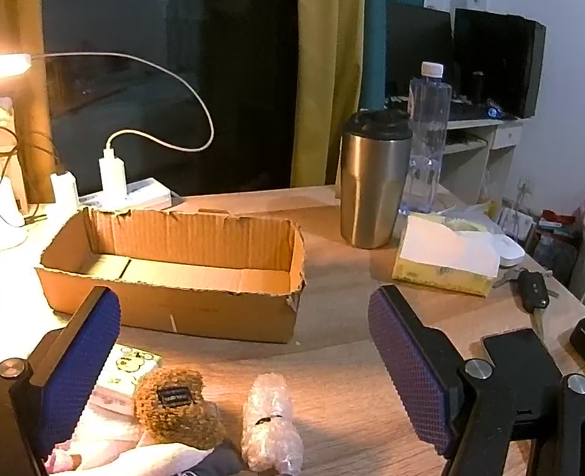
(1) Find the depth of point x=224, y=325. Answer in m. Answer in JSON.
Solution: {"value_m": 0.339}
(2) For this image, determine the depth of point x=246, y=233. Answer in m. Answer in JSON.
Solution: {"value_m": 0.425}
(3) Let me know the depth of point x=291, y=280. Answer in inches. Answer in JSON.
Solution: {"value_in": 16.6}
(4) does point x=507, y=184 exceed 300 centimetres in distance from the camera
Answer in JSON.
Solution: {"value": false}
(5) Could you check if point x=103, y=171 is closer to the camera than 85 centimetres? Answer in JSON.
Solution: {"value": true}
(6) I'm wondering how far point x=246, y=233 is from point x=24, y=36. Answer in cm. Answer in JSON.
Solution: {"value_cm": 48.2}
